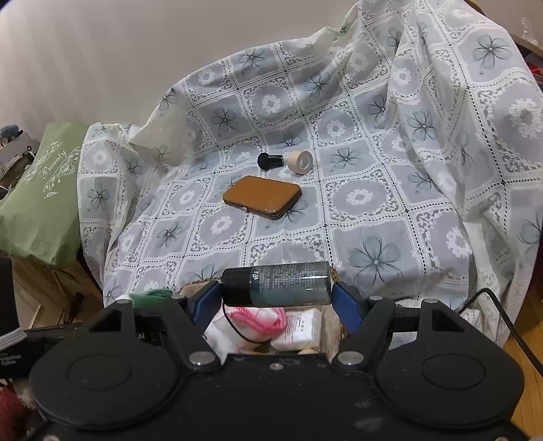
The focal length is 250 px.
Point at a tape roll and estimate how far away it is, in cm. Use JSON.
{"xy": [300, 159], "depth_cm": 48.0}
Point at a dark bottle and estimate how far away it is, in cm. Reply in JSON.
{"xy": [289, 284], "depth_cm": 13.0}
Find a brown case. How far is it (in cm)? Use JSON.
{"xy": [268, 198], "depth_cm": 43.4}
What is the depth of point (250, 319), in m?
0.28
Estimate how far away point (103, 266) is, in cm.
48.5
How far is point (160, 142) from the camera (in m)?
0.63
